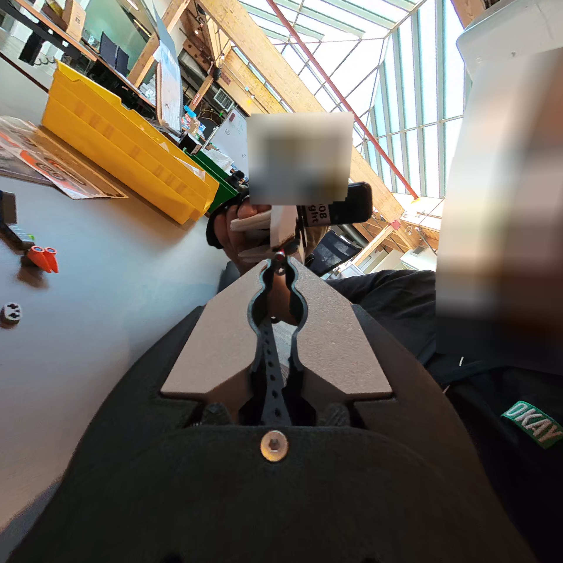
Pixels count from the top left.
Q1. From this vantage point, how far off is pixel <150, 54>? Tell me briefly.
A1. Roughly 4878 millimetres.

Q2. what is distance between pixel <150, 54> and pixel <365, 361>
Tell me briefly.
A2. roughly 7261 millimetres

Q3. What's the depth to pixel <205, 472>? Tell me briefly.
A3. I'd estimate 47 millimetres.

